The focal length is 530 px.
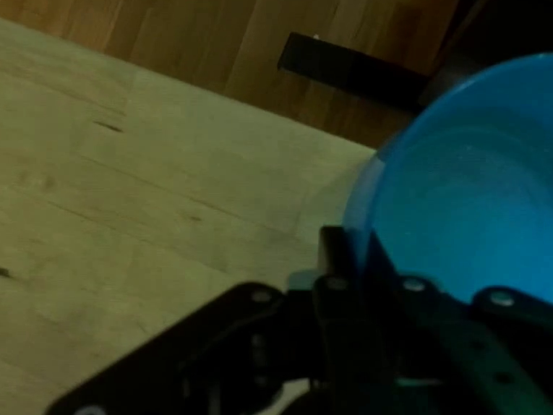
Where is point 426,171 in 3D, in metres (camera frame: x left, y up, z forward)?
(-0.053, 0.013, 0.191)

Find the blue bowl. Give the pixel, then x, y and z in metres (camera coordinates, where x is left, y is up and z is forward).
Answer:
[474,196], at (-0.070, 0.004, 0.192)

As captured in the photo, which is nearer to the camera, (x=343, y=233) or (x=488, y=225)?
(x=343, y=233)

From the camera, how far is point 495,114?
0.18 m

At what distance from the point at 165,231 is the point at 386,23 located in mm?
1034

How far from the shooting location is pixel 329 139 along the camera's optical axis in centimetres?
21.6

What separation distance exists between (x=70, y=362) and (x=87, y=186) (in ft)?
0.25

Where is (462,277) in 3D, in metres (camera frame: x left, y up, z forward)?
(-0.066, -0.025, 0.194)

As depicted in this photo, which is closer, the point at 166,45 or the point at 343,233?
the point at 343,233

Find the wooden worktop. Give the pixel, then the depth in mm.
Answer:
(69, 161), 224 mm

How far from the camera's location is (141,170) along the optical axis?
0.22m

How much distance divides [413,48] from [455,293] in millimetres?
1022

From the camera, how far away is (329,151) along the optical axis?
0.22 metres

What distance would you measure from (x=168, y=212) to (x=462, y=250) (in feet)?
0.38

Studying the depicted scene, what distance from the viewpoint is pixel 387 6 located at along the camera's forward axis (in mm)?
1135

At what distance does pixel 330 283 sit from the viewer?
129 millimetres

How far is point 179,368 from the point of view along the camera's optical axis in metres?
0.10

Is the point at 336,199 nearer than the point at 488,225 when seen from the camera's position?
No

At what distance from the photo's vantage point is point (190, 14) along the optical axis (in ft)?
3.83
